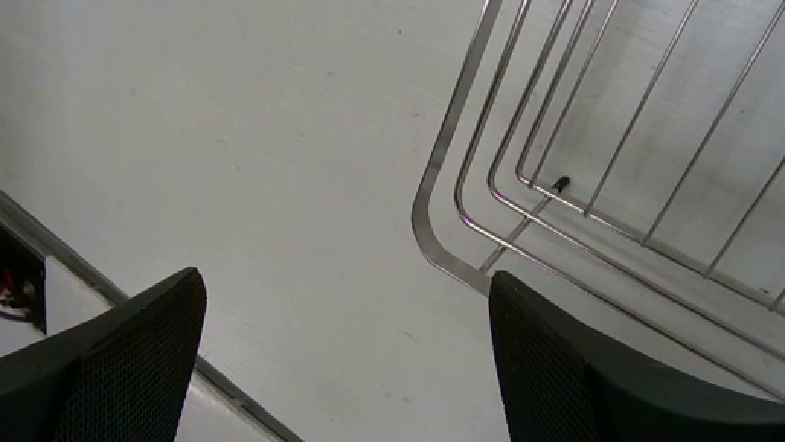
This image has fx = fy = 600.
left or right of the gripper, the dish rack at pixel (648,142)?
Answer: Right
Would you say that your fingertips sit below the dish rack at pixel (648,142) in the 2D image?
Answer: Yes
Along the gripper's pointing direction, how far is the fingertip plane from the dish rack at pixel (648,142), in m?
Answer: About 0.133 m
